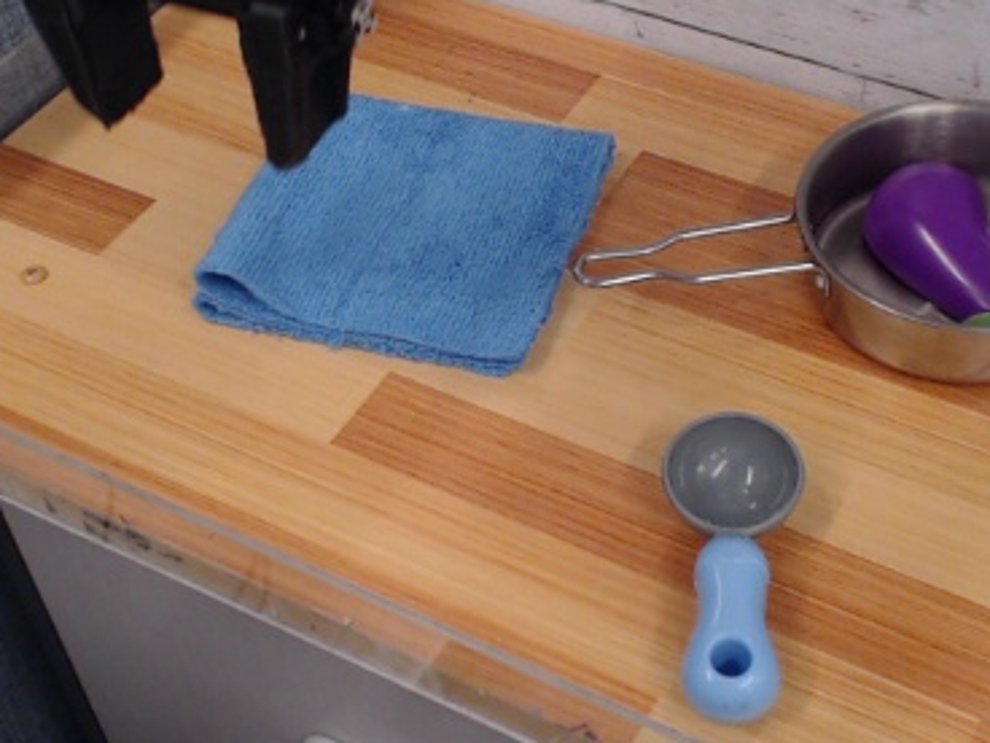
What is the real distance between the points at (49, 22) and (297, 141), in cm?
7.0
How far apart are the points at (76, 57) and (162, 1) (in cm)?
3.1
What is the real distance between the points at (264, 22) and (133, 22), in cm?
7.1
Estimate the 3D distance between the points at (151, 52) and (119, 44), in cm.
1.4
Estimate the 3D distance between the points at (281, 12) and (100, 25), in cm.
7.0
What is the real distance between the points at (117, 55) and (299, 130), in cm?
6.4
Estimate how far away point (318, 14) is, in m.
0.38
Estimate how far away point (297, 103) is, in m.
0.39
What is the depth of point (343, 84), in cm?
41.2
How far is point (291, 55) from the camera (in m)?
0.38
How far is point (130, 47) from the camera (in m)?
0.43
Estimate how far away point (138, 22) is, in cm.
42.9
